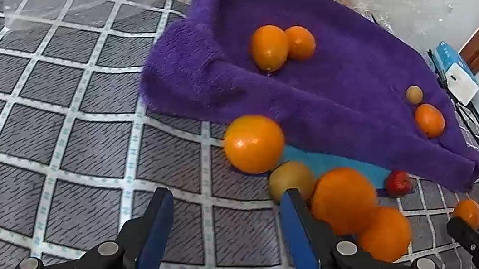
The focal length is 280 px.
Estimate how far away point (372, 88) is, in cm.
27.4
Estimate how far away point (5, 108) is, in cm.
12.7
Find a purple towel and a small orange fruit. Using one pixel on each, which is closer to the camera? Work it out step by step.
Purple towel: pixel (207, 64), depth ≈ 14.9 cm
Small orange fruit: pixel (268, 45), depth ≈ 20.5 cm
Comparison: 14.9 < 20.5
Closer: purple towel
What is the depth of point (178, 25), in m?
0.149
